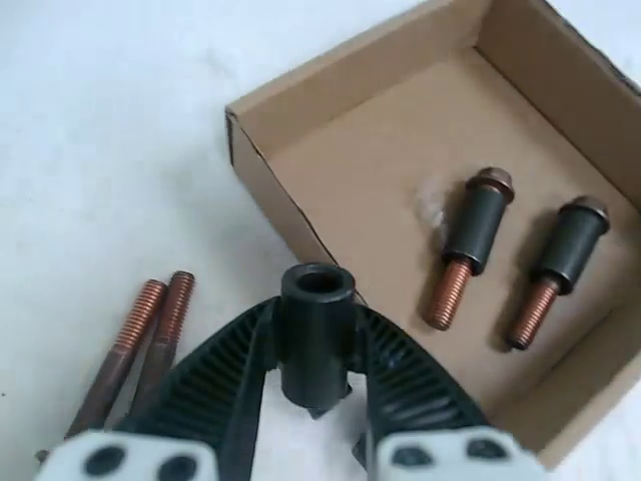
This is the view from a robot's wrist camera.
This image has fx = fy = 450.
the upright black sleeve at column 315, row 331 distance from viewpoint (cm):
12
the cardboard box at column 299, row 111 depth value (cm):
21
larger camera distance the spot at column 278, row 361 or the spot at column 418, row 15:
spot at column 418, row 15
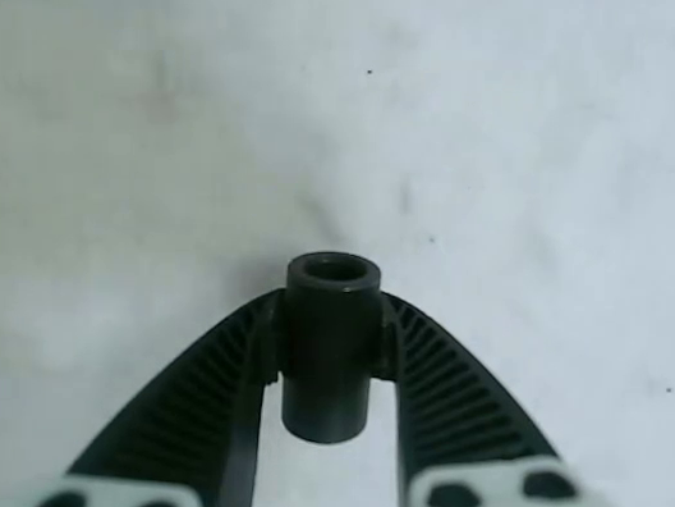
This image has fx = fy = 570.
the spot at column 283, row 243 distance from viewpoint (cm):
15
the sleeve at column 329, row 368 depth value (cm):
12
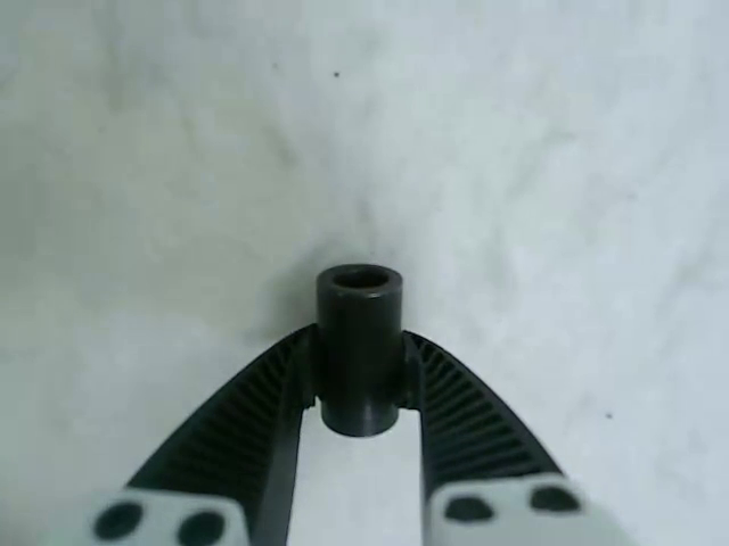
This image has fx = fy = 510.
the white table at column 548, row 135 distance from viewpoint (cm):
12
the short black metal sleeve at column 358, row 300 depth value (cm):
12
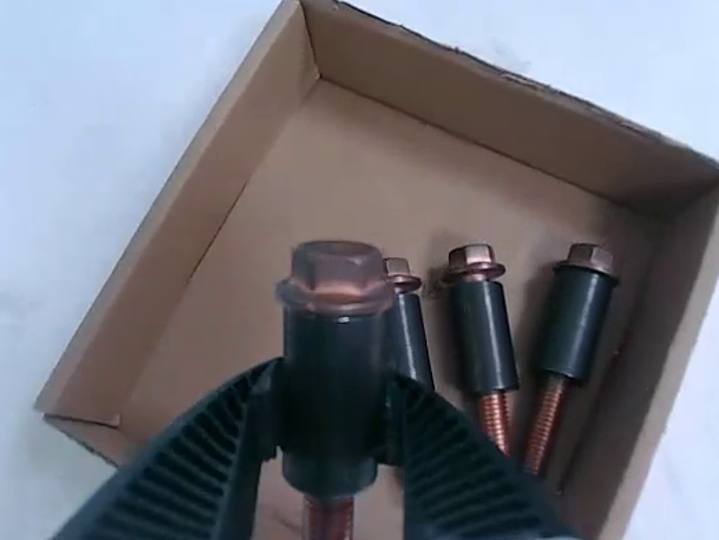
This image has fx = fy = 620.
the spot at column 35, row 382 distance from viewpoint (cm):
23
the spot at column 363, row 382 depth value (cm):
12
